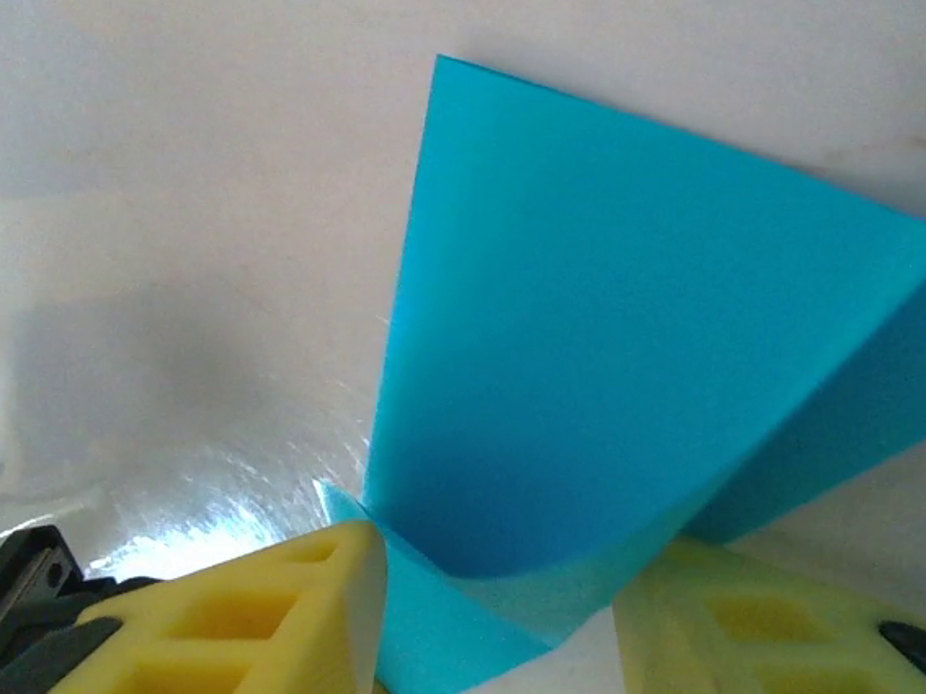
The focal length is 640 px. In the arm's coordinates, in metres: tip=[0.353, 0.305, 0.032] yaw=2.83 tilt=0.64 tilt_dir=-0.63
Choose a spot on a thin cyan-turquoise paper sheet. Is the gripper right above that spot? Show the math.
Thin cyan-turquoise paper sheet: at (629, 293)
Spot straight below the gripper: (542, 513)
Offset right in the image ≈ 0.012 m
Offset up in the image ≈ 0.038 m
Image right, in the arm's axes = (cos(yaw), sin(yaw)) = (cos(2.83), sin(2.83)) = (-0.952, 0.307)
Image up, in the arm's axes = (-sin(yaw), cos(yaw)) = (-0.307, -0.952)
Move = offset right * image right + offset up * image up = 0.012 * (-0.952, 0.307) + 0.038 * (-0.307, -0.952) = (-0.023, -0.032) m
Target = tip + move = (0.353, 0.305) + (-0.023, -0.032) = (0.330, 0.273) m
Length of the move = sqrt((-0.023)^2 + (-0.032)^2) = 0.039 m
Lined up (within 0.02 m)? 0.039 >= 0.02, so no
